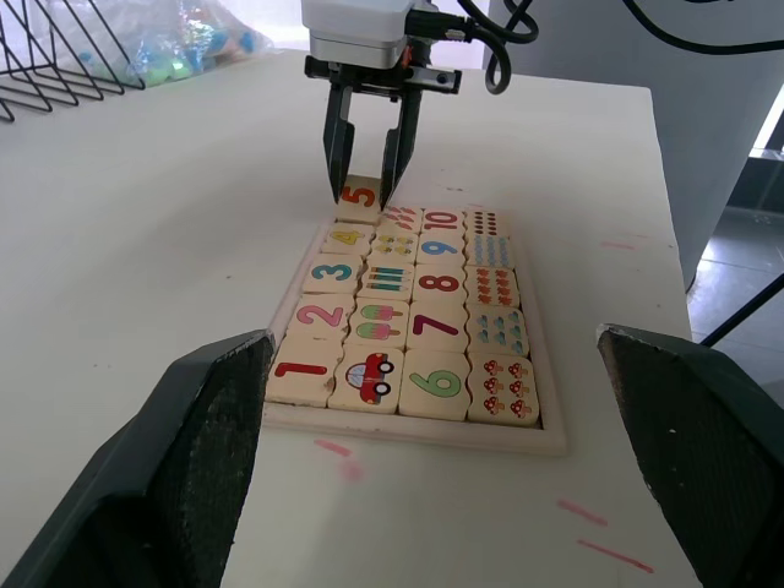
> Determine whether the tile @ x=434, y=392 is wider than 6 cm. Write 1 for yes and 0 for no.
0
